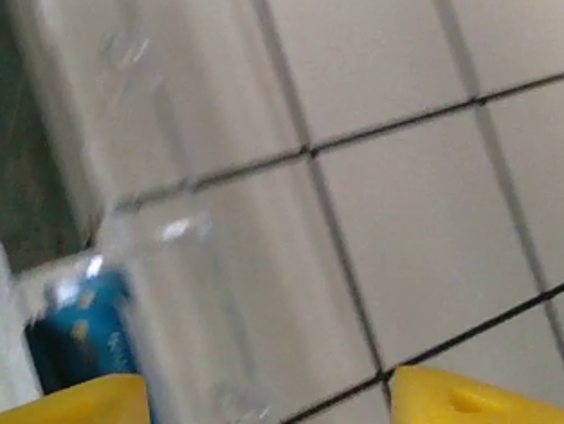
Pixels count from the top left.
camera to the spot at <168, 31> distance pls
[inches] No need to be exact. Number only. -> 11
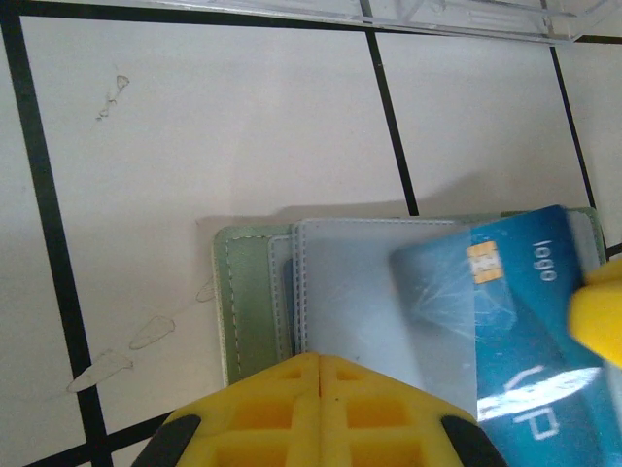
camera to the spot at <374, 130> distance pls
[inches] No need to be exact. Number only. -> 5
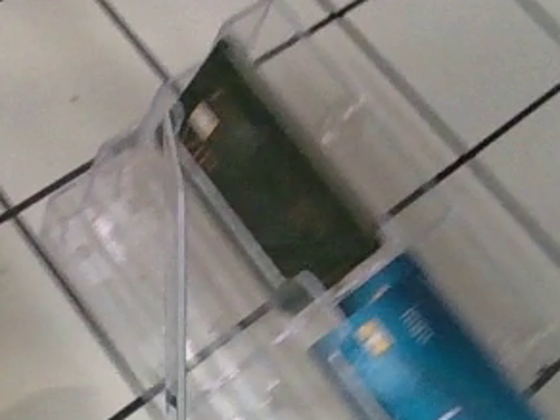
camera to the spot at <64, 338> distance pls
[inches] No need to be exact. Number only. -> 12
